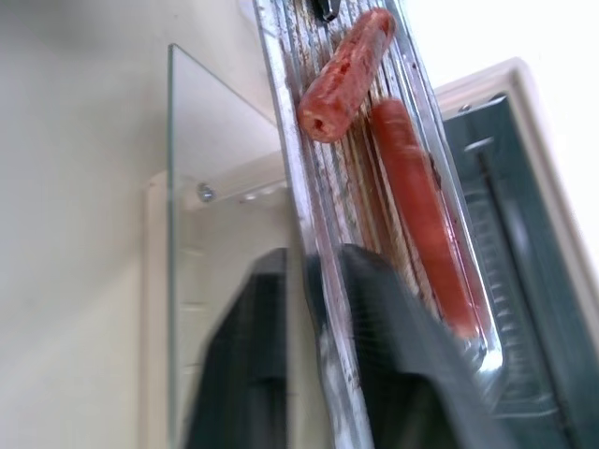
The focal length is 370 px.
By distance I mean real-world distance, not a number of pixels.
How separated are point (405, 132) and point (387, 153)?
0.012m

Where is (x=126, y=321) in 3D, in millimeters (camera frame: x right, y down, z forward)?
(-76, 44, 166)

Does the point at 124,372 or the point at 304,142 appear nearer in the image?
the point at 304,142

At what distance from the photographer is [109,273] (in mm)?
166

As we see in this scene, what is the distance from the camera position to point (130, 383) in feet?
0.517

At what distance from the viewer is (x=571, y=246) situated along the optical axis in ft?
0.688

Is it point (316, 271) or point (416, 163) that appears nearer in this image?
point (316, 271)

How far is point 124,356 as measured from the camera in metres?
0.160

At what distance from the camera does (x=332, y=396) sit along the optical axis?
2.92 inches

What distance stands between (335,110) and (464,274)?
8.6cm

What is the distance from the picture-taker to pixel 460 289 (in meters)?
0.140

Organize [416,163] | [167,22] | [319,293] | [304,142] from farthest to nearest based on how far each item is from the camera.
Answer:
1. [167,22]
2. [416,163]
3. [304,142]
4. [319,293]

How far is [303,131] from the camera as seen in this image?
0.110 meters

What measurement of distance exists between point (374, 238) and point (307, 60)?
0.069 metres

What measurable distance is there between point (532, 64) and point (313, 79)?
0.570ft

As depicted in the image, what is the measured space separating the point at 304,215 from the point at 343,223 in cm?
3.1

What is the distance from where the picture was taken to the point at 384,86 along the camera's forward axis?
0.546 ft

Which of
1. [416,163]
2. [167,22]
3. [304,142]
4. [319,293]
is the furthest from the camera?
[167,22]

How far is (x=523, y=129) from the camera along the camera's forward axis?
0.219 metres

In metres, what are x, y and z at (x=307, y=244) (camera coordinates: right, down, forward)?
(0.003, 0.005, 0.089)

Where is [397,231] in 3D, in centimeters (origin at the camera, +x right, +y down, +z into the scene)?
(4.1, 0.3, 14.6)

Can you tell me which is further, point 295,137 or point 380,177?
point 380,177

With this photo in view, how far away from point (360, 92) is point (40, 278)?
13.8cm
